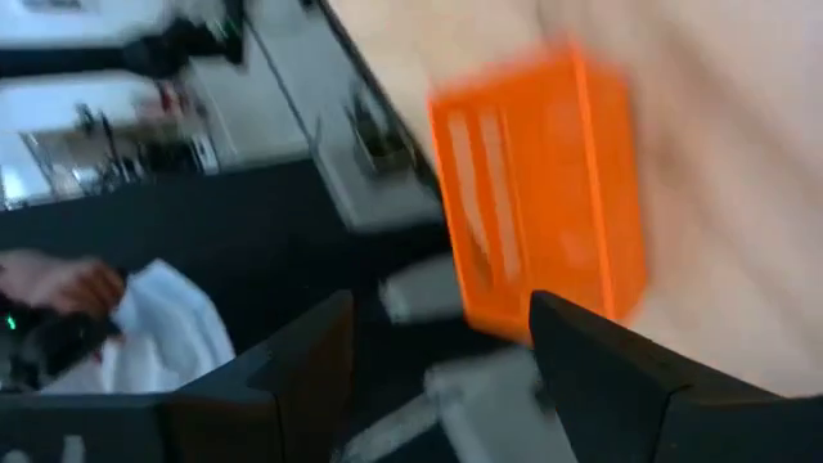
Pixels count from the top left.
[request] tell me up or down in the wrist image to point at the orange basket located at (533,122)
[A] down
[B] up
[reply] [B]
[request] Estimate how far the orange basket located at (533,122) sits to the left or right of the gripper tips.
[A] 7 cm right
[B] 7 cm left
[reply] [A]
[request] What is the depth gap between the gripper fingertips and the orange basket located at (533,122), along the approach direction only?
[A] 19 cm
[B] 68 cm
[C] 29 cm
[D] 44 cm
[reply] [A]
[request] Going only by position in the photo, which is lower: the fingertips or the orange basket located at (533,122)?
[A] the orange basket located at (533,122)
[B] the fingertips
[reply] [B]
